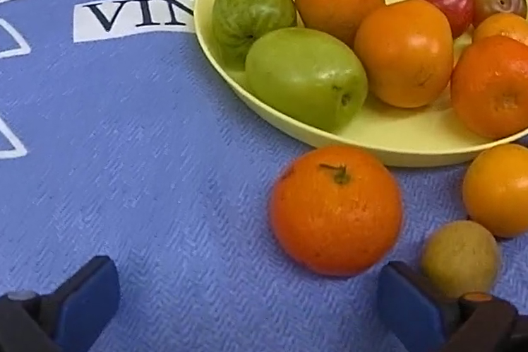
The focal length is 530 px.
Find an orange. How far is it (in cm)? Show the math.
Pixel: (337, 220)
Opposite edges: (289, 259), (383, 165)
Apparent size = √((383 − 289)² + (259 − 165)²) = 133 px
Physical size ≈ 4.0 cm
Depth = focal length × physical size ÷ apparent size = 530 × 4.0 ÷ 133 = 15.9 cm
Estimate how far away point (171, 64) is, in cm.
22.5
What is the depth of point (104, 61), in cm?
22.6
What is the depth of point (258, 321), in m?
0.147
